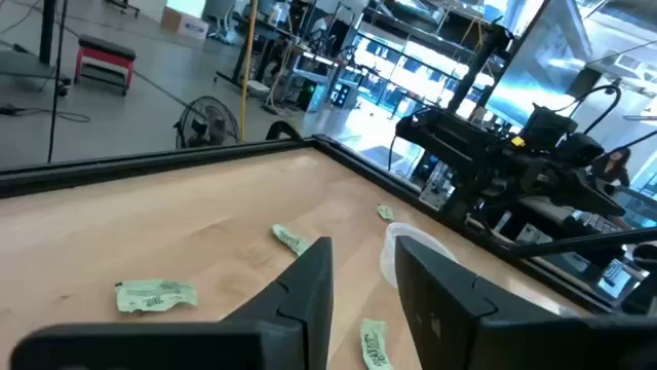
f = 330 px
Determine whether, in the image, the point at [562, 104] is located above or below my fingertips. above
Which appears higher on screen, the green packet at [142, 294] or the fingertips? the fingertips
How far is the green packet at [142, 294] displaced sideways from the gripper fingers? left: 6.2 in
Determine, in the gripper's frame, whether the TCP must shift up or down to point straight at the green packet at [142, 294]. down
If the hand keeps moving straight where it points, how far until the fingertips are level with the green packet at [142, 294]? 4.6 in
